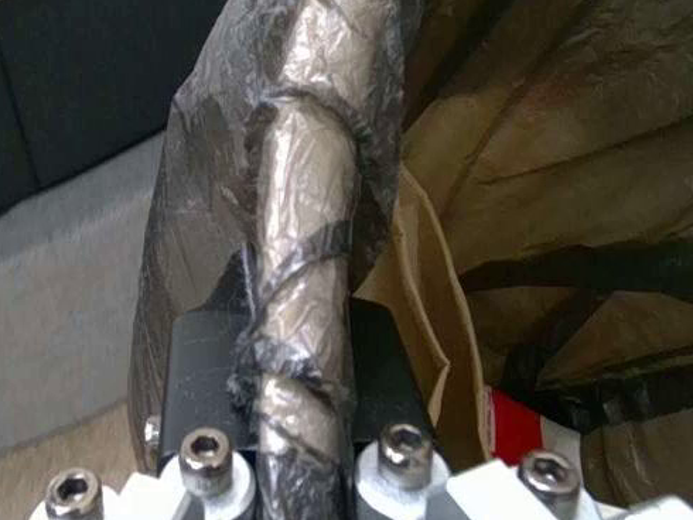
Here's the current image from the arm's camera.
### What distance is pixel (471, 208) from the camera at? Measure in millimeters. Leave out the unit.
252

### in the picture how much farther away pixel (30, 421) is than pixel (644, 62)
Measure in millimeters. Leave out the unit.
371

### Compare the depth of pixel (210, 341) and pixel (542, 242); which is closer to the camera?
pixel (210, 341)

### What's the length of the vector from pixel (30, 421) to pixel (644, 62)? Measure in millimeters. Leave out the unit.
546

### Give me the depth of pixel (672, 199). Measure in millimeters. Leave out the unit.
241

